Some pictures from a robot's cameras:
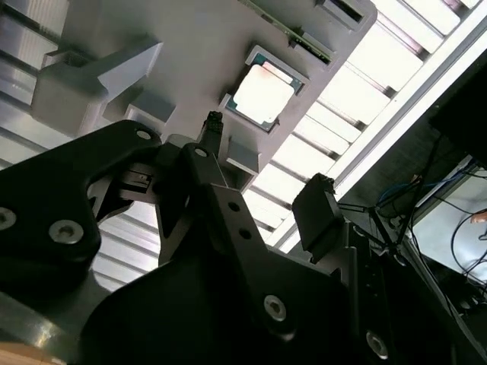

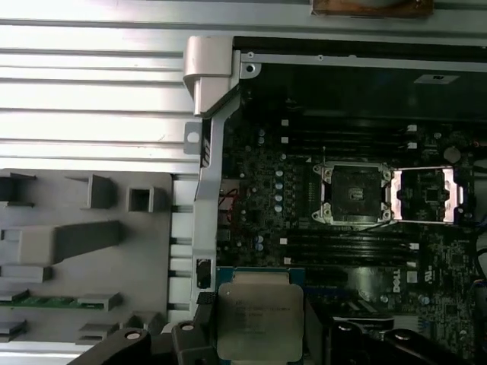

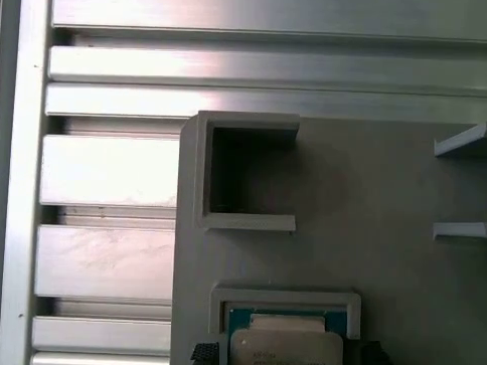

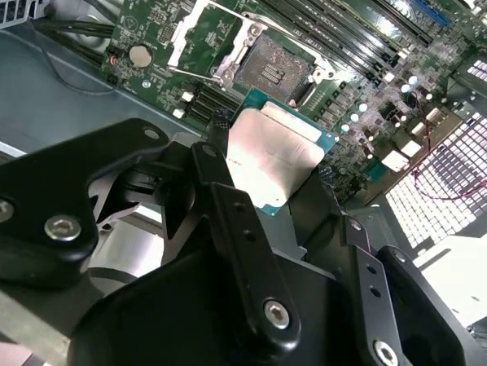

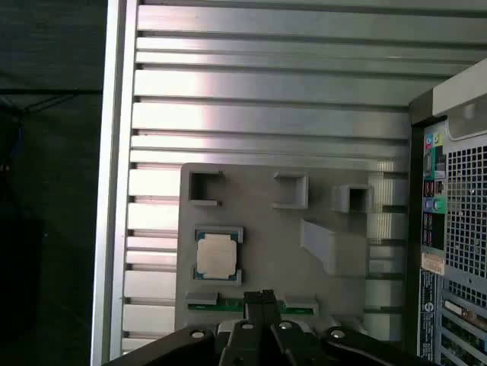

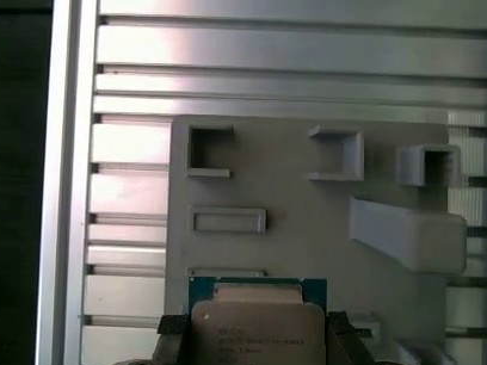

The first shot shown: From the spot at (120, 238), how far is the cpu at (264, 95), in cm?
26.3
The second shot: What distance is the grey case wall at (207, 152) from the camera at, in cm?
22.5
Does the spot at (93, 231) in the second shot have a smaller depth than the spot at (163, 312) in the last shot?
yes
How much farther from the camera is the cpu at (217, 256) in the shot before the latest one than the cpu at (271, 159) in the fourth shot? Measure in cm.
19.0
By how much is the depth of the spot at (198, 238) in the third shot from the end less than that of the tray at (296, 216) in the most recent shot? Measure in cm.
28.3
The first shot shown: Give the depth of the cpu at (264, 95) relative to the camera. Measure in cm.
26.4
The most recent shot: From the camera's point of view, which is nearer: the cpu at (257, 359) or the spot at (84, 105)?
cpu at (257, 359)
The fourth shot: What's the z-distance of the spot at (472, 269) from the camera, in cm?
48.6
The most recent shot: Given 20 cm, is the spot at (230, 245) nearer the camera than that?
no
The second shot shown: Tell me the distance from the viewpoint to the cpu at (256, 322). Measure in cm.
14.9
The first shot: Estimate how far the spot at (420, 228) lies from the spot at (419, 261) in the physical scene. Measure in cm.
22.6
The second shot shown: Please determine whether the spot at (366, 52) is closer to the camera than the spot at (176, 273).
yes
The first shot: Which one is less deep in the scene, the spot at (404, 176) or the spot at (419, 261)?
spot at (419, 261)
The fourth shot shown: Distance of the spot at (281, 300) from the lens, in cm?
6.6
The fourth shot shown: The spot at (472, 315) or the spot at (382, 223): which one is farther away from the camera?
spot at (472, 315)
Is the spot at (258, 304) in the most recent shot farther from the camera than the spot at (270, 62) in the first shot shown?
no
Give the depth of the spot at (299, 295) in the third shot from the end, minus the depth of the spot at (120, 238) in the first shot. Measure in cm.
-31.0
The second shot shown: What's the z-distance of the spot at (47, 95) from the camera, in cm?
38.9
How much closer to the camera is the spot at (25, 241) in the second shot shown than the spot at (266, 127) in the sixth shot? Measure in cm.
14.2
